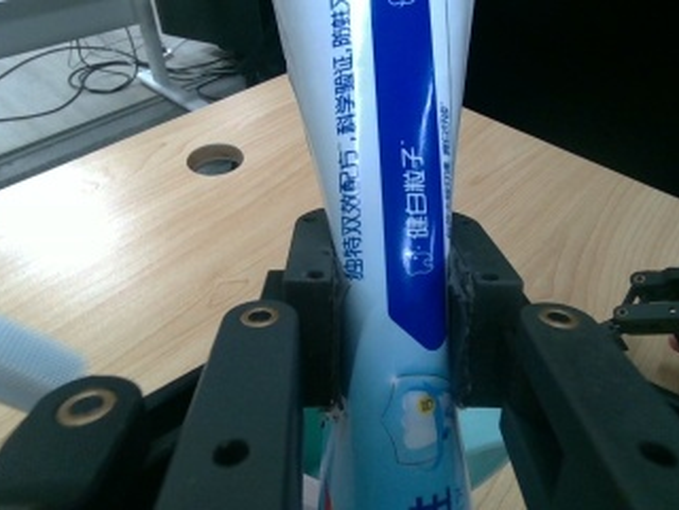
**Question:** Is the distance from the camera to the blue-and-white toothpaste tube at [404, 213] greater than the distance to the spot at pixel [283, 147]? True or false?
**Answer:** False

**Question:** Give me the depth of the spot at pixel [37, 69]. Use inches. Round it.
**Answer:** 67 inches

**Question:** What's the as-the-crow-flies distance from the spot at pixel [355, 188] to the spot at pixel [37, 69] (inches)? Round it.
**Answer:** 82 inches

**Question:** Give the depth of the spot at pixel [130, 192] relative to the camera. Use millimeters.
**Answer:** 378 millimeters

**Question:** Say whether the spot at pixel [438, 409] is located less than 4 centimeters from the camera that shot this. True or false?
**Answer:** False

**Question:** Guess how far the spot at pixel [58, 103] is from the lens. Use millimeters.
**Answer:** 1564 millimeters

